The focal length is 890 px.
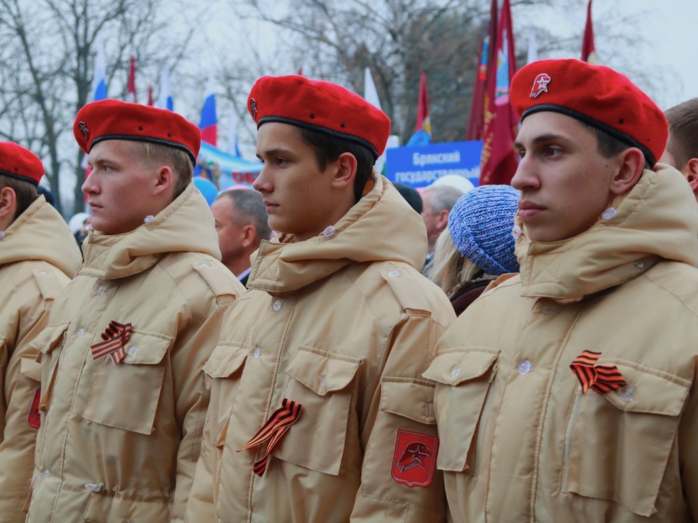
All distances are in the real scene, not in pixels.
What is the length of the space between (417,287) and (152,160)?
1.59 m

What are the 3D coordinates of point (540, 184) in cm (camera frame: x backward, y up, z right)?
(-241, 21, 52)

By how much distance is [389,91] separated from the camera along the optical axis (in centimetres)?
2385

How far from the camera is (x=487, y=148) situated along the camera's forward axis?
25.3 feet

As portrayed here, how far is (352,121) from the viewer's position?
3094 millimetres

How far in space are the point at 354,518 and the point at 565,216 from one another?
1059mm

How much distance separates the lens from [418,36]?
24271 mm

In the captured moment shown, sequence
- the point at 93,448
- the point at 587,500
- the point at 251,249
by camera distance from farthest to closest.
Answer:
the point at 251,249 > the point at 93,448 > the point at 587,500

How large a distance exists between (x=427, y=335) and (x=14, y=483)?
2.30m

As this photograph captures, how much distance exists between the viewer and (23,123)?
2337 cm

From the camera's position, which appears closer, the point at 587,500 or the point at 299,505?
the point at 587,500

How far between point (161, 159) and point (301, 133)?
1.11 metres

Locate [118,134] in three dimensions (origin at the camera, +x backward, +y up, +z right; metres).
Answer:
(-3.88, 0.56, -1.01)

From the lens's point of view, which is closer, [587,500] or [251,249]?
[587,500]

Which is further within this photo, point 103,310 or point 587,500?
point 103,310

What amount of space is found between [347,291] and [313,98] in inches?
26.5

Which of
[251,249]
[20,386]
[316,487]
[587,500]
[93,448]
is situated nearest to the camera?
[587,500]

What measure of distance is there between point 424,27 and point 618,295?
2306 cm

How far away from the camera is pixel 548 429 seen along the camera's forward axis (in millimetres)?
2236

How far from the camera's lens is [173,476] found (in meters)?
3.53

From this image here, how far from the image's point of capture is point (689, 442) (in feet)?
6.97

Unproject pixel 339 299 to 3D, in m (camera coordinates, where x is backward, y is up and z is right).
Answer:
(-2.92, -0.13, -0.03)

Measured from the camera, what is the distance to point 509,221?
3.55 meters
